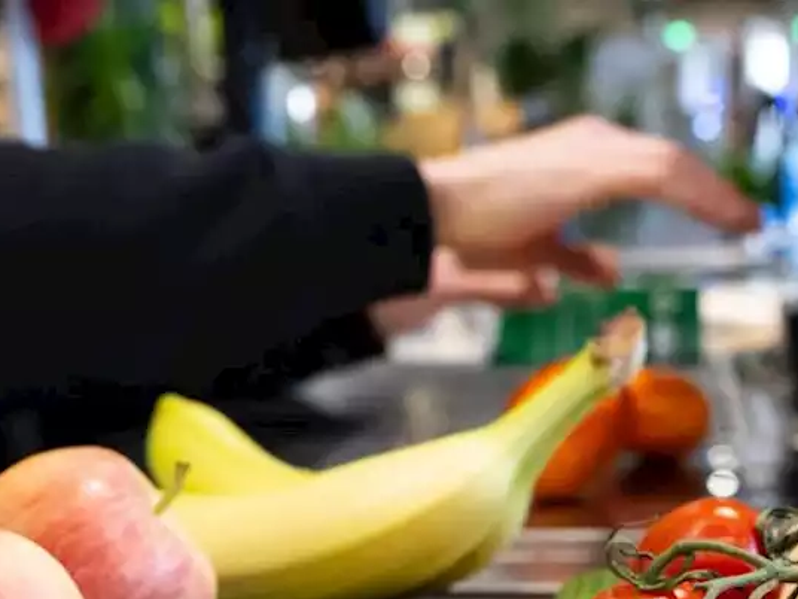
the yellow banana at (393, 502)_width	4.2 centimeters
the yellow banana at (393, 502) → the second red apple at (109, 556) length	10.4 centimeters
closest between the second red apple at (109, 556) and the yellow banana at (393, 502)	The second red apple
